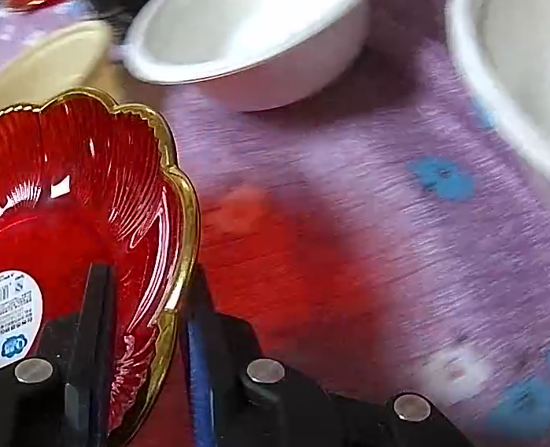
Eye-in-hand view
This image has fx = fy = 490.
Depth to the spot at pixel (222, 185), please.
220 millimetres
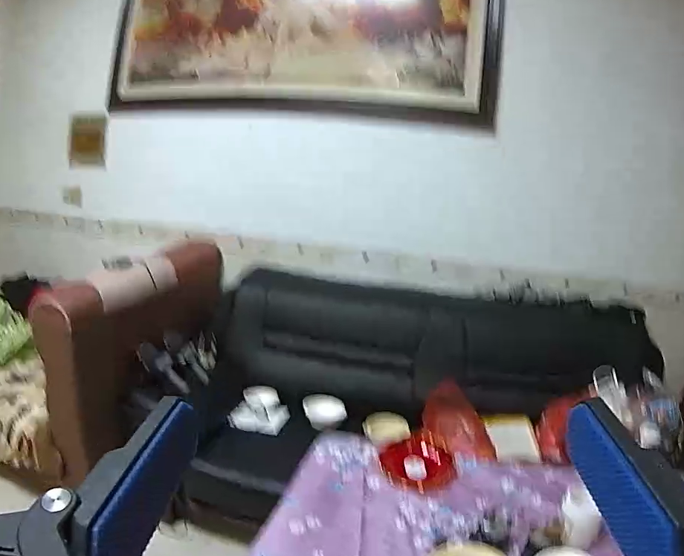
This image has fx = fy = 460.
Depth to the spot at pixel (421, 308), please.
1797 millimetres
